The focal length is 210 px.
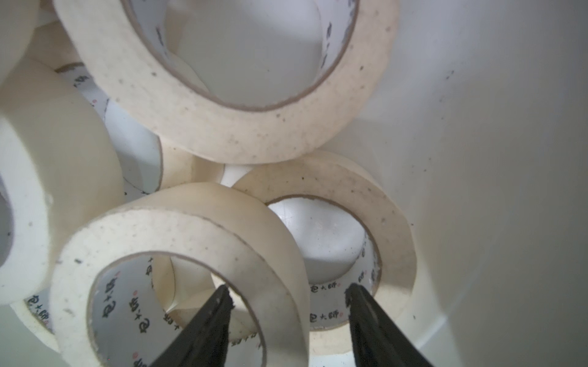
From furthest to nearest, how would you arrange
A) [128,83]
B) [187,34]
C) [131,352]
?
[187,34]
[131,352]
[128,83]

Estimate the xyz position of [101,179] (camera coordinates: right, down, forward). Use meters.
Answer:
(-0.098, -0.001, 0.107)

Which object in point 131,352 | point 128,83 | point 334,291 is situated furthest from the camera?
point 334,291

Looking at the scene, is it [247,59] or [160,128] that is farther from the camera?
[247,59]

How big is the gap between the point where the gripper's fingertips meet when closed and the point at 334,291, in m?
0.07

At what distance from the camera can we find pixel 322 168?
0.331 ft

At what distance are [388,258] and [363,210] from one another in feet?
0.09

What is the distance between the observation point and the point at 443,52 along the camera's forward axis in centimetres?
11.2

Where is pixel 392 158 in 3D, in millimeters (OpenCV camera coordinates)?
(64, -13, 130)

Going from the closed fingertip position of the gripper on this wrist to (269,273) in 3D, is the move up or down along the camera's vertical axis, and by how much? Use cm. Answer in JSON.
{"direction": "up", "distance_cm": 2.0}

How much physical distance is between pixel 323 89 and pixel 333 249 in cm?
10.9

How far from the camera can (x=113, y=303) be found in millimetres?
97

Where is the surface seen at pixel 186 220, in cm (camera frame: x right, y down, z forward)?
(-3.8, 1.3, 7.6)

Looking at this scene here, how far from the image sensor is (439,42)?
0.364 feet

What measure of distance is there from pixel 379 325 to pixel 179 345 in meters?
0.07

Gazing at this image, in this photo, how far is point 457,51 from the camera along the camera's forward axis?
0.11m

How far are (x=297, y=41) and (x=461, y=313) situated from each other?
0.20 meters

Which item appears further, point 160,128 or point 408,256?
point 408,256

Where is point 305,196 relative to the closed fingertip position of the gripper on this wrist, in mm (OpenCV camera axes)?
(7, -43, 12)

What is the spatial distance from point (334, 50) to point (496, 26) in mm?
90

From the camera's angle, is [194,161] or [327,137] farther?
[194,161]

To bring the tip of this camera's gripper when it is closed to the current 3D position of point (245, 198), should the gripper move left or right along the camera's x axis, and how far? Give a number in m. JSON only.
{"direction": "left", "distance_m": 0.023}

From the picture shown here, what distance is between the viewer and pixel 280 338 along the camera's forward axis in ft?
0.26

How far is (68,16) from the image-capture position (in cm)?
6.5

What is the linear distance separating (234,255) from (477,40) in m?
0.15

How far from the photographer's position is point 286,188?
0.11m

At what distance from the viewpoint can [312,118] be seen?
0.263 ft
